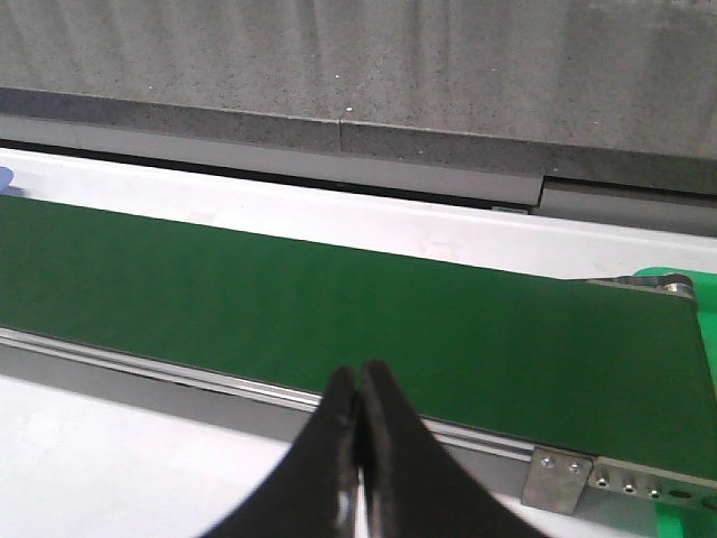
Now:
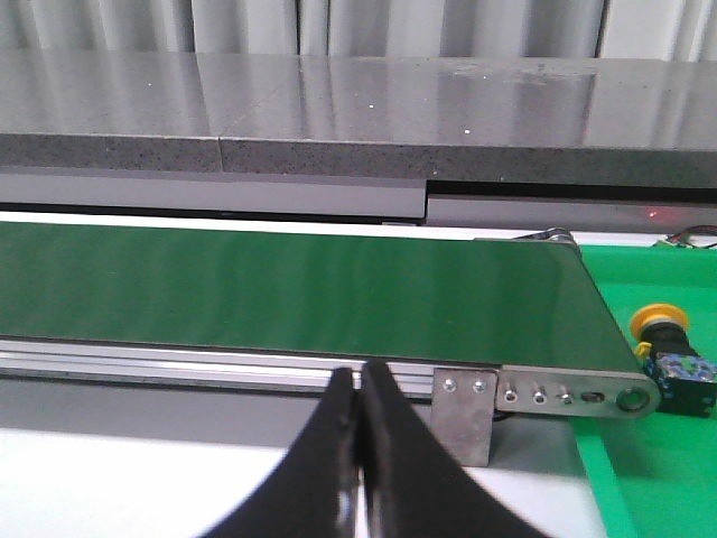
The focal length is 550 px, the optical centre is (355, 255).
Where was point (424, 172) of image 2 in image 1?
[543, 168]
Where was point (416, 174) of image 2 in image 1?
[534, 169]
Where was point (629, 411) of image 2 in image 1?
[711, 508]
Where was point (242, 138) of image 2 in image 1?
[361, 122]
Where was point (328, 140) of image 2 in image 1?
[447, 129]
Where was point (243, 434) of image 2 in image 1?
hidden
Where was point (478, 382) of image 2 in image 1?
[574, 465]
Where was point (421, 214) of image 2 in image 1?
[535, 202]
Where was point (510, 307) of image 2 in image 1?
[615, 381]
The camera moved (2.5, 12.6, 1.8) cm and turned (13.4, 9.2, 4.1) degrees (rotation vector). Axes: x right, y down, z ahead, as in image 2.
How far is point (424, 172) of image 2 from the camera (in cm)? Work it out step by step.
Match in image 1: (543, 168)
Lens distortion: small
Without the rotation = (543, 168) rotated by (-13.4, -9.2, -4.1) degrees = (445, 289)
Parallax in y = 289 - 172 = 117 px
Pixels from centre = 289 - 255 = 34 px
Depth = (focal length * move down - pixels from centre * move ahead) / parallax = (550 * 12.6 - 34 * 1.8) / 117 = (6930 - 61.2) / 117 = 6868.8 / 117 = 58.7 cm
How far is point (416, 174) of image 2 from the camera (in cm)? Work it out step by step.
Match in image 1: (534, 169)
Lens distortion: small
Without the rotation = (534, 169) rotated by (-13.4, -9.2, -4.1) degrees = (437, 290)
Parallax in y = 290 - 174 = 116 px
Pixels from centre = 290 - 255 = 35 px
Depth = (focal length * move down - pixels from centre * move ahead) / parallax = (550 * 12.6 - 35 * 1.8) / 116 = (6930 - 63) / 116 = 6867 / 116 = 59.2 cm
